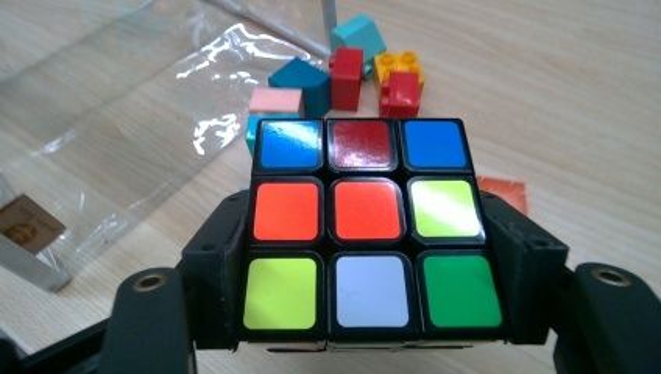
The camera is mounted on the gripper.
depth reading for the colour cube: 7.5 centimetres
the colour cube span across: 5.7 centimetres
